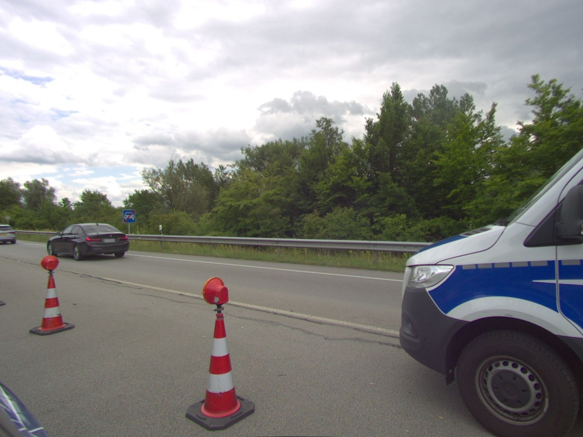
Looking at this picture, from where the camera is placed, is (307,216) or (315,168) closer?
(307,216)

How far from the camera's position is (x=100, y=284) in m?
8.98

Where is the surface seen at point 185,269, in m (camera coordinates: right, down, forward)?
(-3.30, 1.55, 11.39)

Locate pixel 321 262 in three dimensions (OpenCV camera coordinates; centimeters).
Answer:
(98, 142, 1194)

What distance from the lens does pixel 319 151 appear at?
21.7 meters

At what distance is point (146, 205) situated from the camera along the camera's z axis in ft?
168

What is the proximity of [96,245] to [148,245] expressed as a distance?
26.8ft

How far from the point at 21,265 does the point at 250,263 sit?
334 inches

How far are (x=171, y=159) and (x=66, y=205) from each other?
34030 mm

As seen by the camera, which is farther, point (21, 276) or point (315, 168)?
point (315, 168)

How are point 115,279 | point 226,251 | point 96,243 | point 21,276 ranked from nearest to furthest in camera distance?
1. point 115,279
2. point 21,276
3. point 96,243
4. point 226,251

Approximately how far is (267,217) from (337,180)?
4.22 m

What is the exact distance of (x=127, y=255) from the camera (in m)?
14.9

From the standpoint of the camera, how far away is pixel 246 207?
2069 centimetres

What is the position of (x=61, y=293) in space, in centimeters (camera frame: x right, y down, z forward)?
(-489, 155, 778)

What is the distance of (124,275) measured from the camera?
34.2 feet

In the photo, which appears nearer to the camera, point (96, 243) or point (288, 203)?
point (96, 243)

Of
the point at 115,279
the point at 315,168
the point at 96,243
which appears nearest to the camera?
the point at 115,279

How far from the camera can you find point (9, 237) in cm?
2565

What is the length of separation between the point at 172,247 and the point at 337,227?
33.3 ft

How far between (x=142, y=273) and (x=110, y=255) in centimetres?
374

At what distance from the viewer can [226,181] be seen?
258ft

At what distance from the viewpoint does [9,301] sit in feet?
22.7
